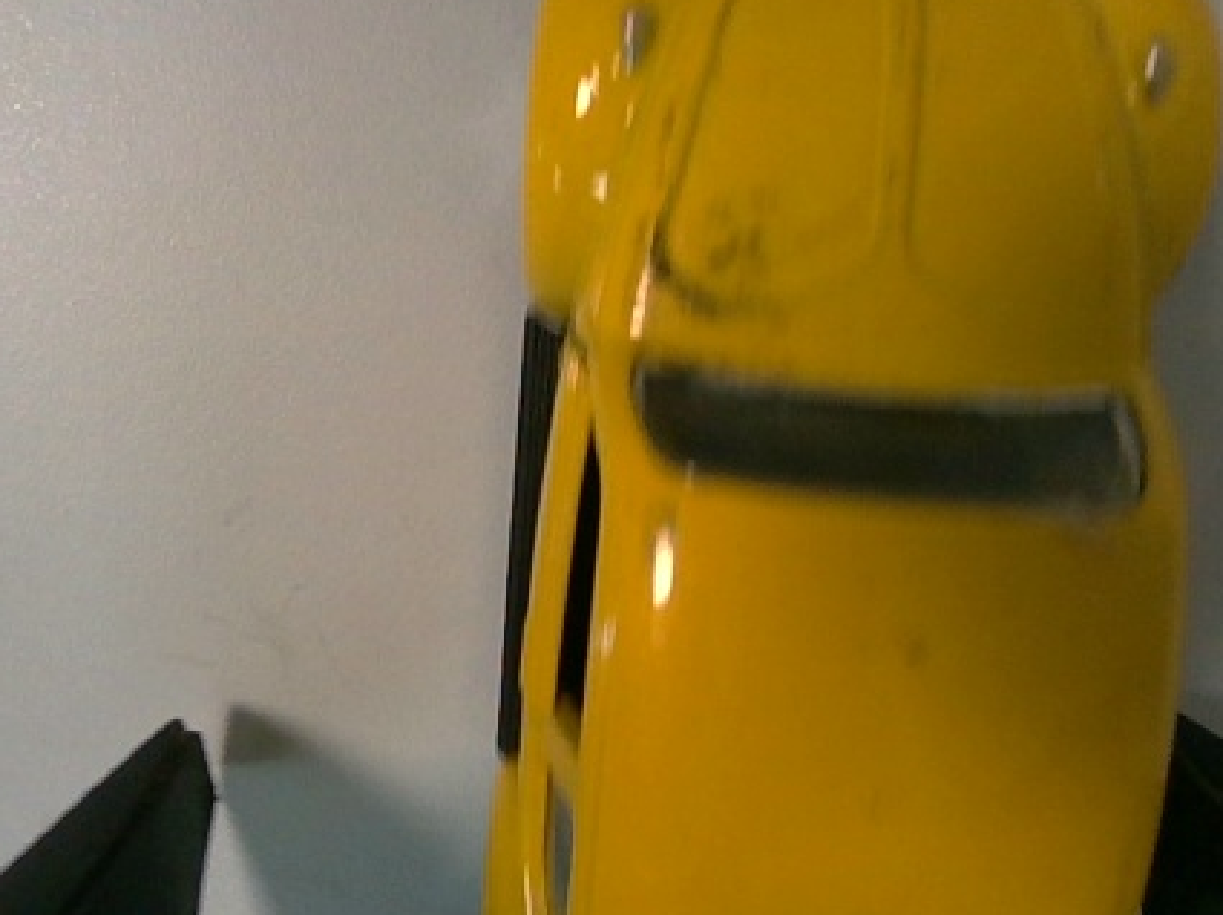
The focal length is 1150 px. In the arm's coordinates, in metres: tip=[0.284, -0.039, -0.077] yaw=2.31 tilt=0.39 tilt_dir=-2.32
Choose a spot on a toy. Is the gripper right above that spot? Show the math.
Toy: at (879, 640)
Spot straight below the gripper: (597, 734)
Error right in the image: about 0.015 m
Error up in the image: about 0.018 m
Image right, in the arm's axes = (cos(yaw), sin(yaw)) = (cos(2.31), sin(2.31)) = (-0.674, 0.739)
Image up, in the arm's axes = (-sin(yaw), cos(yaw)) = (-0.739, -0.674)
Move = error right * image right + error up * image up = 0.015 * (-0.674, 0.739) + 0.018 * (-0.739, -0.674) = (-0.023, -0.001) m
New position = tip + move = (0.284, -0.039) + (-0.023, -0.001) = (0.261, -0.040) m
Length of the move = sqrt((-0.023)^2 + (-0.001)^2) = 0.023 m
Lined up (within 0.02 m)? 0.023 >= 0.02, so no
